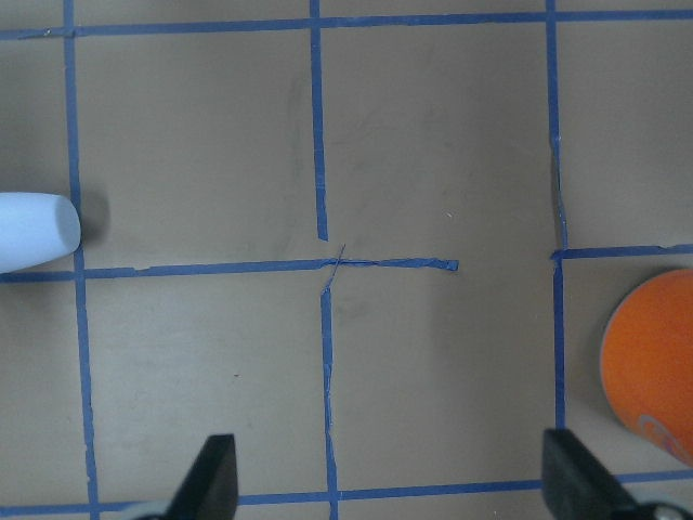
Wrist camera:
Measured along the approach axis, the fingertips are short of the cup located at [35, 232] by 28.3 centimeters.
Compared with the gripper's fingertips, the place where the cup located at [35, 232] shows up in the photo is higher.
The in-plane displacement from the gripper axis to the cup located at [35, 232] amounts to 28.9 centimeters to the left and 5.4 centimeters up.
